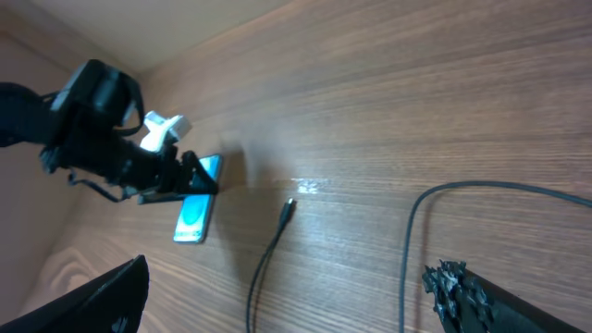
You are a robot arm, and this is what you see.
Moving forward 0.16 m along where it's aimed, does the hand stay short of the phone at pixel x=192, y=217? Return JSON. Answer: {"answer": true}
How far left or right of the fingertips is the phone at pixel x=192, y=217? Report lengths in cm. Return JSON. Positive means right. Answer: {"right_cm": -15.8}
